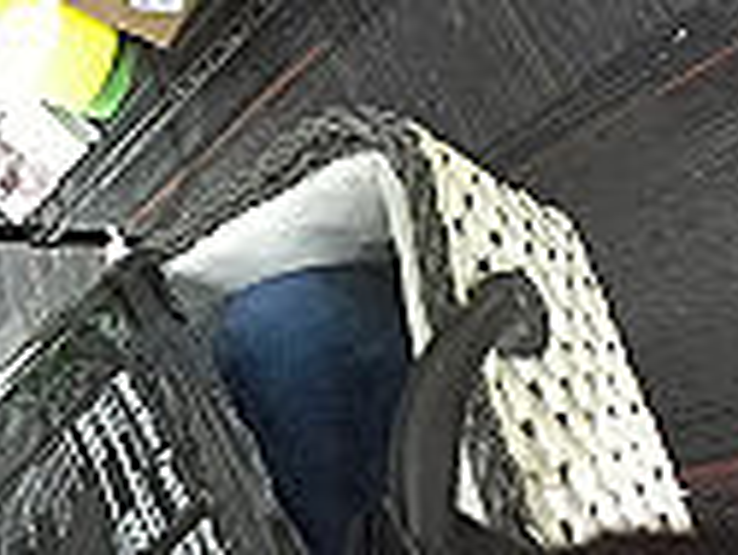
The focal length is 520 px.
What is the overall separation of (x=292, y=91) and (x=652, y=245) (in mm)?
490

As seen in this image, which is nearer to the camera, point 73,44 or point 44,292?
point 73,44

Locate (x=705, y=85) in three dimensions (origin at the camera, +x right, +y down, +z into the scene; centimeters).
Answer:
(29.3, -16.8, 48.3)

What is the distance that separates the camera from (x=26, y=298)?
1154 mm

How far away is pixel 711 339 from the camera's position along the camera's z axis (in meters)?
0.484

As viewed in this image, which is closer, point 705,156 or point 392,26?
point 705,156

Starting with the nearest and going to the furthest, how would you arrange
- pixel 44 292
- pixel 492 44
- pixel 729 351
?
pixel 729 351
pixel 492 44
pixel 44 292

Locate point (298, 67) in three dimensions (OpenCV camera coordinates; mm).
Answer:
(-101, -295, 721)

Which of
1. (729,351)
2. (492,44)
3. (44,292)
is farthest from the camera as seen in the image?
(44,292)

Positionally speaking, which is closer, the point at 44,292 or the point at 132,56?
the point at 132,56

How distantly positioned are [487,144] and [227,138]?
416 millimetres

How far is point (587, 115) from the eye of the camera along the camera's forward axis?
53.2 centimetres

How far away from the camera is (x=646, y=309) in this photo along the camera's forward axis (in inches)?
20.01

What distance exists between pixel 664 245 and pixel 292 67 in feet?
1.690

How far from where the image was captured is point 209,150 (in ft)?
2.678

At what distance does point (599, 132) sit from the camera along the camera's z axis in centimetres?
52.7

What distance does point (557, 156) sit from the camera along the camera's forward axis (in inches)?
21.51

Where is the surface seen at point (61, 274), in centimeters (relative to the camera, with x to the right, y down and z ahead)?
(-67.0, -0.7, 106.3)

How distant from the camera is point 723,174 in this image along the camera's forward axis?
0.477 m

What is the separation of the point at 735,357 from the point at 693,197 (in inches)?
5.62

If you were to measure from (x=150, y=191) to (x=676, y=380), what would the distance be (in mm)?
820

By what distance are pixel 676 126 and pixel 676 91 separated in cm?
3.2

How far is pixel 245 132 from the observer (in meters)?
0.775
